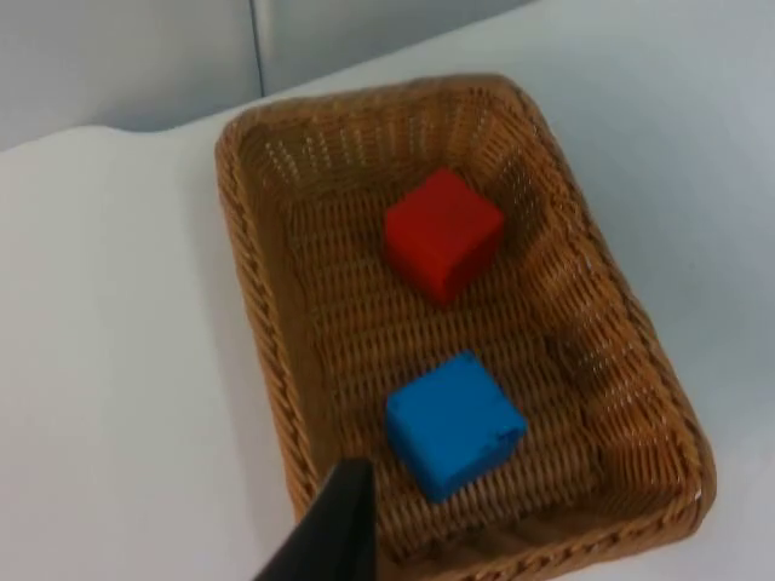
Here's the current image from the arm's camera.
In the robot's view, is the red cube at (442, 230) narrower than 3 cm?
nope

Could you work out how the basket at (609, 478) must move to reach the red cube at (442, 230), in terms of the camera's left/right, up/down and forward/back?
left: 8.7 cm, up: 13.3 cm and forward: 1.4 cm

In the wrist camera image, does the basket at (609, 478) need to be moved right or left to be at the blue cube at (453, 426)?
left

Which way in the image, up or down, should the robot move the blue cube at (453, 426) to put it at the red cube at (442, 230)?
up

